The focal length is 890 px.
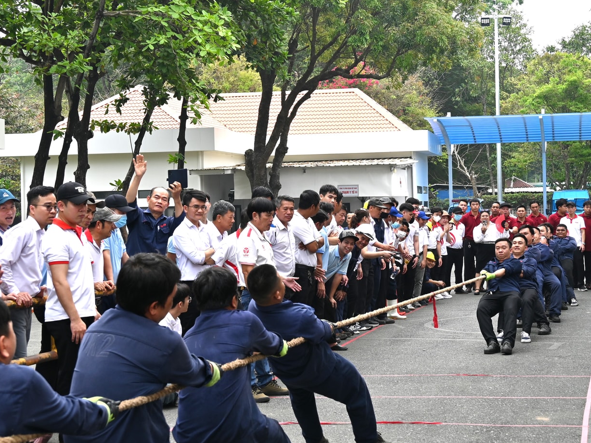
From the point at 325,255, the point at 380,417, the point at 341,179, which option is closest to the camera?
the point at 380,417

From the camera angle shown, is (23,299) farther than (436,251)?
No

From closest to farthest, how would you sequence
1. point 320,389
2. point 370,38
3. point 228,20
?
point 320,389 → point 228,20 → point 370,38

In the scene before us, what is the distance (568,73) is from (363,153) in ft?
51.2

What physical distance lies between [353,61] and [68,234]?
896 inches

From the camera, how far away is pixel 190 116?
28134 millimetres

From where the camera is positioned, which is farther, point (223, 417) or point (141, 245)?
point (141, 245)

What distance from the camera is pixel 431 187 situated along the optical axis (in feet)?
142

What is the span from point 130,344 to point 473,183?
4000cm

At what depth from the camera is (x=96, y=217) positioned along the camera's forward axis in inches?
303

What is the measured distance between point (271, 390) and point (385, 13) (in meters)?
16.6

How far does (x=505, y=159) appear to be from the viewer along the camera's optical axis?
4609cm

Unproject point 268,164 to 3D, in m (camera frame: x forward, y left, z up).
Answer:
(29.99, 0.92, 1.93)

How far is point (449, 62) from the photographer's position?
81.7ft

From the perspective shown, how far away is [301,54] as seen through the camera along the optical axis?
36460 mm

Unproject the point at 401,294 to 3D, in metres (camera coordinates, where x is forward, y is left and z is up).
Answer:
(16.08, -1.90, -1.30)

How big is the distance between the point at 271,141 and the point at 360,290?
11278 millimetres

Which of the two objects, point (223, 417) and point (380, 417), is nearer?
point (223, 417)

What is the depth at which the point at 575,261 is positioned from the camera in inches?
756

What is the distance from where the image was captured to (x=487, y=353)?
1071 centimetres

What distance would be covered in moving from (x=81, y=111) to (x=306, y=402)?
1352 inches

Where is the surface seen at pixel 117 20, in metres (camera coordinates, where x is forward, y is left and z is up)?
(14.97, 3.00, 3.40)

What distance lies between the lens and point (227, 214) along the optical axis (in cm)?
929
